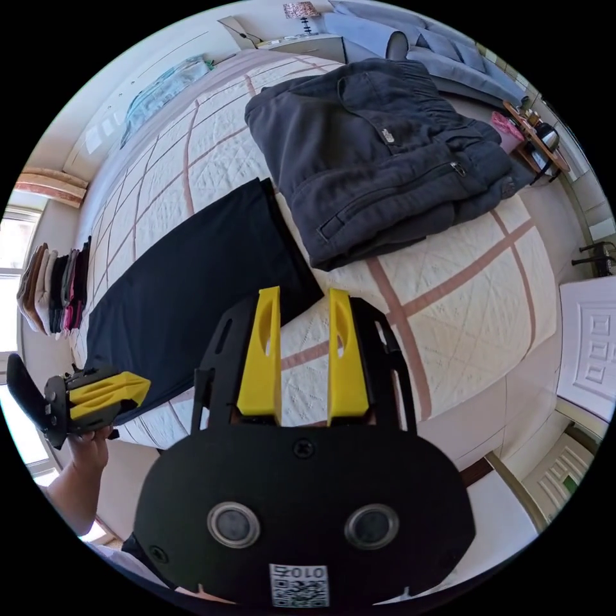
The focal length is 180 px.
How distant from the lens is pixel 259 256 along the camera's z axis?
0.202 m

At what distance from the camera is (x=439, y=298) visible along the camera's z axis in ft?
0.536

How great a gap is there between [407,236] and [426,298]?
0.069m

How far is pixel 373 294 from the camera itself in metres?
0.179

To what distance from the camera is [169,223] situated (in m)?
0.244

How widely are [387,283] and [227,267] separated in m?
0.192

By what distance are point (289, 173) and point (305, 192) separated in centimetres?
3.8

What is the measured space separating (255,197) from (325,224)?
13.6 cm

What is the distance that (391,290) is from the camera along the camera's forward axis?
0.175m

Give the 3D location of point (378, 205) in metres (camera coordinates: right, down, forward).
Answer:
(0.056, -0.088, 0.122)

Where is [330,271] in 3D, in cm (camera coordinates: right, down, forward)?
(2.1, -4.5, 17.9)

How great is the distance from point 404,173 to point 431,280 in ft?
0.371

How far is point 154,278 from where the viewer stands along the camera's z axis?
9.67 inches

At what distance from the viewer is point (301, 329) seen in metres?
0.197

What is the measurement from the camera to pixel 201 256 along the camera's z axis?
221 millimetres

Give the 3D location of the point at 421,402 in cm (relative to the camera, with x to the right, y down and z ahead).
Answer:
(12.9, 10.1, 17.0)

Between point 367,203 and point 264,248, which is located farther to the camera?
point 264,248

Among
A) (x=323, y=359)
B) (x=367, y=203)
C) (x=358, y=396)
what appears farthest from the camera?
(x=323, y=359)

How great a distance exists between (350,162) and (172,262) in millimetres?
287

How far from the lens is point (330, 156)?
0.452ft

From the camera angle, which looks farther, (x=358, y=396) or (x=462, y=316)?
(x=462, y=316)

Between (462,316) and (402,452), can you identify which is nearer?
(402,452)

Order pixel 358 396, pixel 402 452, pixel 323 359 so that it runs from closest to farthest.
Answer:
pixel 402 452, pixel 358 396, pixel 323 359
